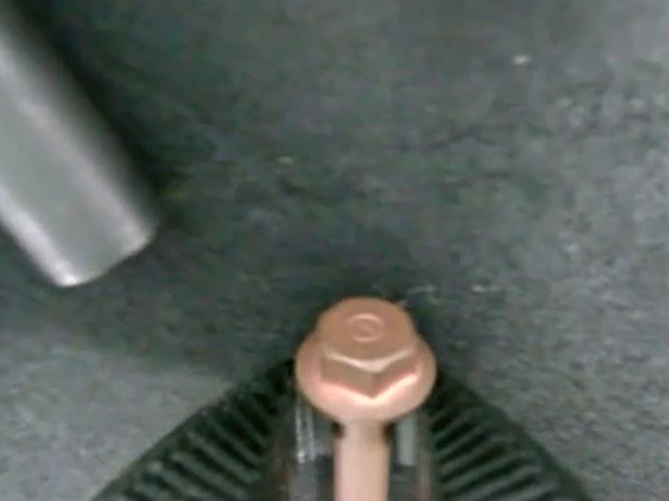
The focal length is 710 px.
Not the pixel distance, the real one: how far is the surface at (229, 110) from the surface at (314, 30)? around 1.6 cm
Which sits further from the lens, the surface at (560, 168) or the surface at (607, 498)? the surface at (607, 498)
Find the depth of the surface at (229, 110). around 10.1 cm
